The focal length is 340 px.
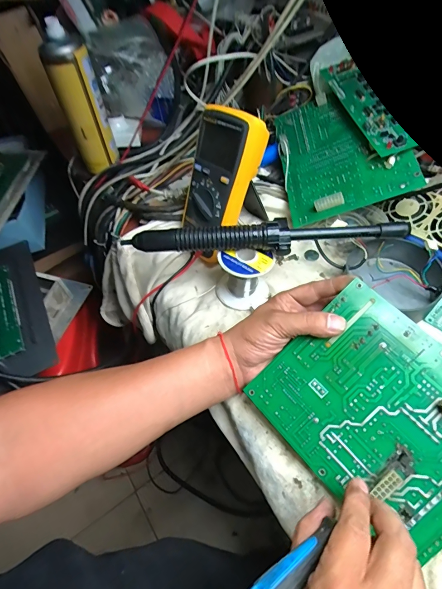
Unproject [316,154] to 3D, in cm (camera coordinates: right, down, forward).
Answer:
(13.6, -19.9, 48.4)

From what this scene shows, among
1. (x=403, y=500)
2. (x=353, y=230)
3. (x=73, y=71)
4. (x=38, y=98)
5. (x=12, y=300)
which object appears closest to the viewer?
(x=403, y=500)

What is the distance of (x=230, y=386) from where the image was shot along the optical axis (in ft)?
1.135

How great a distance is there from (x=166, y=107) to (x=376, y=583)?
727 mm

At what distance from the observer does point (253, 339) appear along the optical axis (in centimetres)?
32.9

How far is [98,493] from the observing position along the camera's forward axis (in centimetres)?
88.6

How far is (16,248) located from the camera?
67.8 cm

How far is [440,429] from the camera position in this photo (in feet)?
0.918

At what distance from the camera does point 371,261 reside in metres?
0.441

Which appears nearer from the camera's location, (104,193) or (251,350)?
(251,350)

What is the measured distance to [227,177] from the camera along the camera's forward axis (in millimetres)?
396

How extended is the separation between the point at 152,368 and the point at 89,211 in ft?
1.245

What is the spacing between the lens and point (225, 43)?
0.552 meters

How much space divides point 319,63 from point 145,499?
103.4 cm

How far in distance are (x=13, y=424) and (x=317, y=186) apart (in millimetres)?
433

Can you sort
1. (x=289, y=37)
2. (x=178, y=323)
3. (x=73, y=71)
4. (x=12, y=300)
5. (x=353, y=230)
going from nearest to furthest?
1. (x=353, y=230)
2. (x=178, y=323)
3. (x=73, y=71)
4. (x=289, y=37)
5. (x=12, y=300)

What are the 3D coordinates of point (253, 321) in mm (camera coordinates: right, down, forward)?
(32, 27, 340)

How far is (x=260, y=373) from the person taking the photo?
0.339m

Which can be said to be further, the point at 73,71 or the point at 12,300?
the point at 12,300

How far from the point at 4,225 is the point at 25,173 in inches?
5.10

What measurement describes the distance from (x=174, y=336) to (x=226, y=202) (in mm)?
182

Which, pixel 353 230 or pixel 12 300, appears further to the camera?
pixel 12 300

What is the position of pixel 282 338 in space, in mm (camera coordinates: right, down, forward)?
(59, 42, 325)
